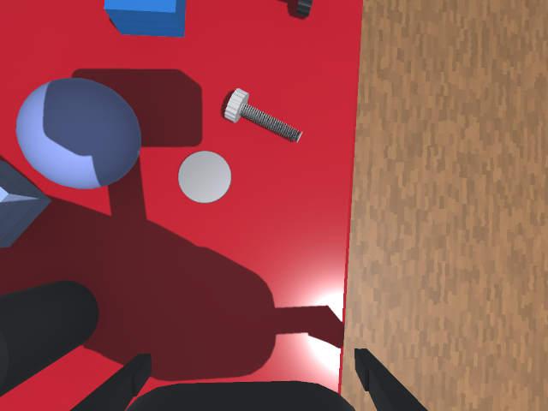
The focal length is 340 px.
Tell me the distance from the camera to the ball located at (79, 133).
0.116m
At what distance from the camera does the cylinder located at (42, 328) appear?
0.111m
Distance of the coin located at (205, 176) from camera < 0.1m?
no
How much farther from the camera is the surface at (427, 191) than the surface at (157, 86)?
0.661m
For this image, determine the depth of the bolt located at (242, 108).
0.152m
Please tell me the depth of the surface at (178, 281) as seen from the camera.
0.154m
